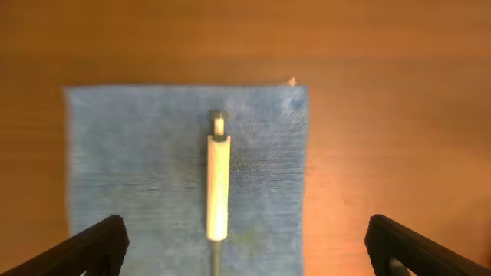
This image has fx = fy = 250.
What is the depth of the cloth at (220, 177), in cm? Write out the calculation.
True size ≈ 28.6 cm
Endpoints: (67, 177), (303, 177)
Size in the image = 303 − 67 = 236 px
Distance = focal length × true size ÷ size in the image = 250 × 28.6 ÷ 236 = 30.3 cm
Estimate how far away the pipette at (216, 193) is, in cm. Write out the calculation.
True size ≈ 2.6 cm
Endpoints: (206, 193), (227, 193)
Size in the image = 227 − 206 = 21 px
Distance = focal length × true size ÷ size in the image = 250 × 2.6 ÷ 21 = 31.0 cm
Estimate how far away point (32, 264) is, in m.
0.065
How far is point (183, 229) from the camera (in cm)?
30.5
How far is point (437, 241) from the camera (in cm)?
32.2
